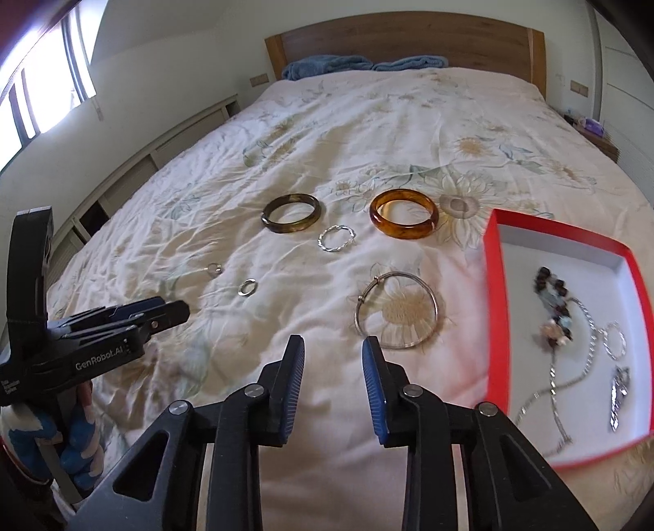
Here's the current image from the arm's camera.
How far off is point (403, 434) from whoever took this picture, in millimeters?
I'd say 60 millimeters.
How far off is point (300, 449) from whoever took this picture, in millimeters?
I'd say 144 millimeters.
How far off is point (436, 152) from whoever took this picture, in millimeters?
I'd say 354 millimeters.
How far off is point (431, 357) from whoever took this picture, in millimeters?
I'd say 170 millimeters.
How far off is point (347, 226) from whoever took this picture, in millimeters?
I'd say 281 millimeters.
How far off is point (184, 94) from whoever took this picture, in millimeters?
I'd say 1170 millimeters.
